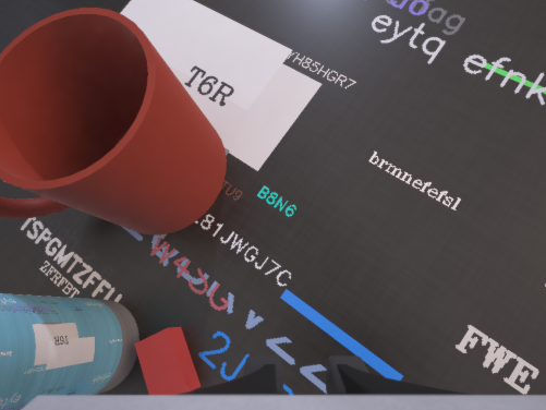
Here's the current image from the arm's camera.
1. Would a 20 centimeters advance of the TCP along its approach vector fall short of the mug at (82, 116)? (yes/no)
No.
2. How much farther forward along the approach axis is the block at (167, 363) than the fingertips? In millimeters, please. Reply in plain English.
For the fingertips to be even with the block at (167, 363), the arm must advance 58 millimeters.
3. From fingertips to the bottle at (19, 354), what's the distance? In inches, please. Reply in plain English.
Measured from the fingertips, the bottle at (19, 354) is 3.7 inches away.
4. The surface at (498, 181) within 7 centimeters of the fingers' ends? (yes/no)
No.
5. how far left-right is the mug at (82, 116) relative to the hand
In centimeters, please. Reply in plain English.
Lining my fingers up with the mug at (82, 116) takes a sideways move of 10.8 centimeters to the left.
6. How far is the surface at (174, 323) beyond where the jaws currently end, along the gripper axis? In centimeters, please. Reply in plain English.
The forward offset of the surface at (174, 323) from the gripper's fingertips along the gripper's axis is 7.7 centimeters.
